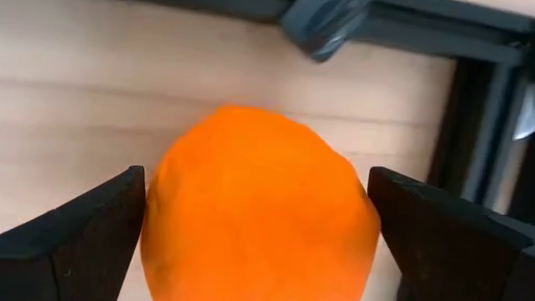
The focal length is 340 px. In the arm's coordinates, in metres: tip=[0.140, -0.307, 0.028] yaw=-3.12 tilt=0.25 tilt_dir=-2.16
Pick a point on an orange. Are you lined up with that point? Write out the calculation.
Orange: pixel (258, 208)
Going straight down, the gripper lands at: (263, 178)
Error right in the picture ≈ -0.006 m
Error up in the picture ≈ -0.001 m
Picture right, in the arm's axes = (cos(yaw), sin(yaw)) = (cos(-3.12), sin(-3.12)) = (-1.000, -0.022)
Picture up, in the arm's axes = (-sin(yaw), cos(yaw)) = (0.022, -1.000)
Move = error right · picture right + error up · picture up = -0.006 · (-1.000, -0.022) + (-0.001) · (0.022, -1.000) = (0.006, 0.001) m
New position = tip + move = (0.140, -0.307) + (0.006, 0.001) = (0.146, -0.306) m
Distance to move = √(0.006² + 0.001²) = 0.006 m
Lined up (within 0.02 m)? 0.006 < 0.02, so yes
